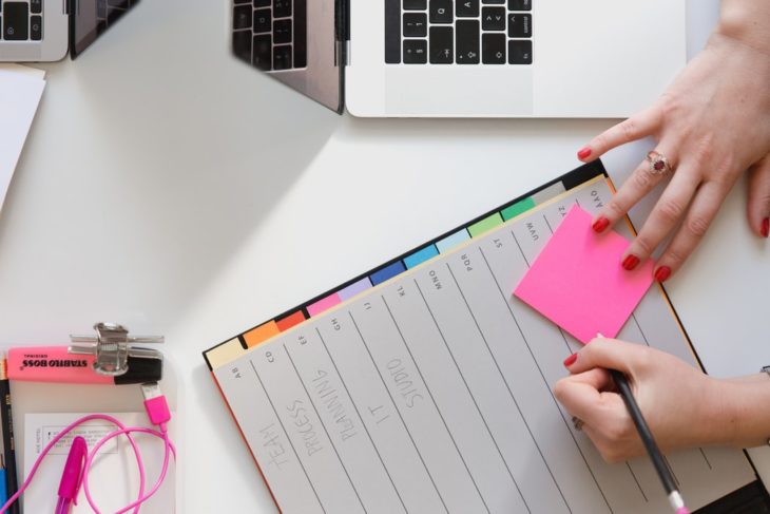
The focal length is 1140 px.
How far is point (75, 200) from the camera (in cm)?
79.6
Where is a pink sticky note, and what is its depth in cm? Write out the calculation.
Position in the image: (584, 280)
Edge pixels: (545, 247), (628, 317)
Size in pixels = sqrt((628 - 545)**2 + (317 - 247)**2) = 109 px
True size ~ 7.4 cm
Depth = focal length * true size / size in pixels = 1140 * 7.4 / 109 = 77.4 cm
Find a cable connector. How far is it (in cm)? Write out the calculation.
Position in the image: (156, 404)
Edge pixels: (148, 382), (165, 431)
Size in pixels = sqrt((165 - 148)**2 + (431 - 382)**2) = 52 px
True size ~ 3.5 cm
Depth = focal length * true size / size in pixels = 1140 * 3.5 / 52 = 76.7 cm
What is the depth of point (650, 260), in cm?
78.5
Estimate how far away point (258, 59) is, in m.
0.771
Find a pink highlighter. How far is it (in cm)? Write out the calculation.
Position in the image: (76, 367)
Edge pixels: (7, 361), (161, 373)
Size in pixels = sqrt((161 - 7)**2 + (373 - 361)**2) = 154 px
True size ~ 10.5 cm
Depth = focal length * true size / size in pixels = 1140 * 10.5 / 154 = 77.7 cm
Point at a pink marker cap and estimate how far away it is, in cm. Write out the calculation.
Position in the image: (73, 470)
Edge pixels: (66, 498), (81, 437)
Size in pixels = sqrt((81 - 66)**2 + (498 - 437)**2) = 63 px
True size ~ 4.3 cm
Depth = focal length * true size / size in pixels = 1140 * 4.3 / 63 = 77.8 cm
